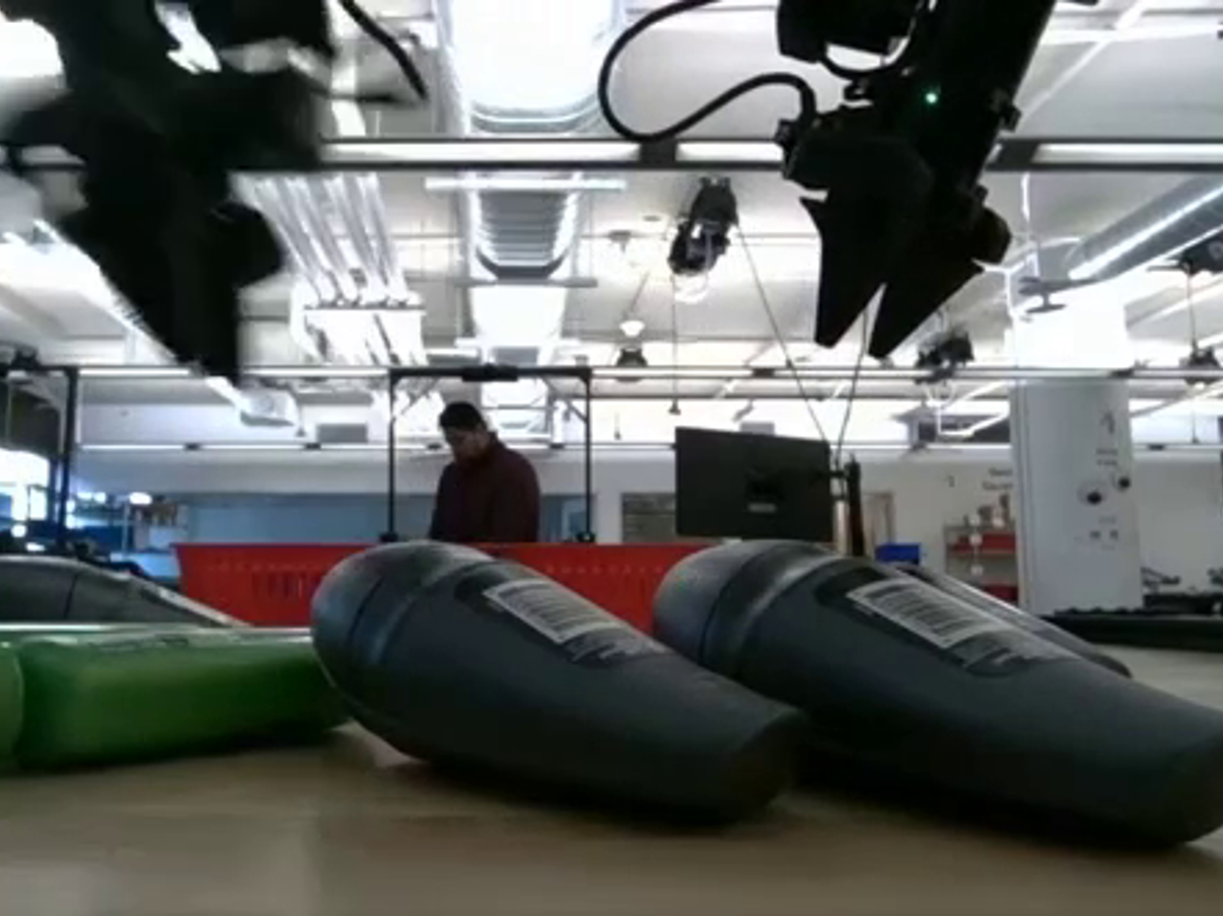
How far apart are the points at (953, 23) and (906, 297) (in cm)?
14.9
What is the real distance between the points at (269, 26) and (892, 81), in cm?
32.8
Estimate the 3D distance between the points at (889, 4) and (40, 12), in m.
0.420
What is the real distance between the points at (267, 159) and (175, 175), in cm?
7.6
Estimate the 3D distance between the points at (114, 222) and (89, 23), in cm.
9.9
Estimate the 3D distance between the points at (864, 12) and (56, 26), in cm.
40.3
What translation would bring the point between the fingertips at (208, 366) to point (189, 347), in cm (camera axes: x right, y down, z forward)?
0.1, -0.4, -2.8
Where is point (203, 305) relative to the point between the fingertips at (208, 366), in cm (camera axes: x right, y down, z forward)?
-1.3, -3.5, 3.3
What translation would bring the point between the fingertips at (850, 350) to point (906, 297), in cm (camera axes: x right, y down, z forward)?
4.0, -3.5, 1.7
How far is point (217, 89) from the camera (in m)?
0.395
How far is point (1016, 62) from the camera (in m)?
0.462
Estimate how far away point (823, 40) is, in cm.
50.7
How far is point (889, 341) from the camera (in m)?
0.552
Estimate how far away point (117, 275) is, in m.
0.374
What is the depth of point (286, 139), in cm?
41.3
